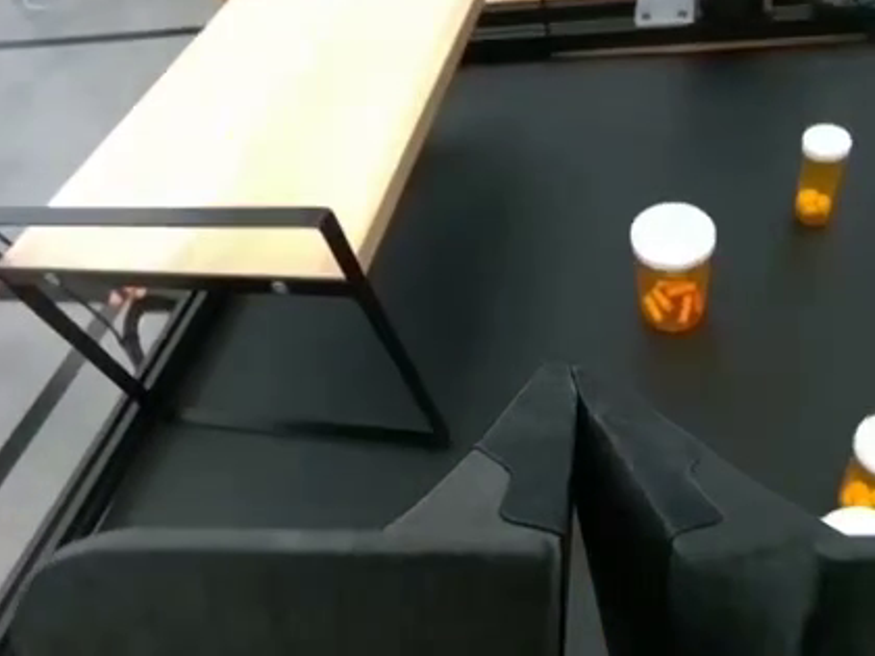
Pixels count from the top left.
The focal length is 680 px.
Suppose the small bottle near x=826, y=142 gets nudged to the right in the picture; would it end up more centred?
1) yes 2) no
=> 2)
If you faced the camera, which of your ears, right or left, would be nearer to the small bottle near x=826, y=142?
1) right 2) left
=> 2)
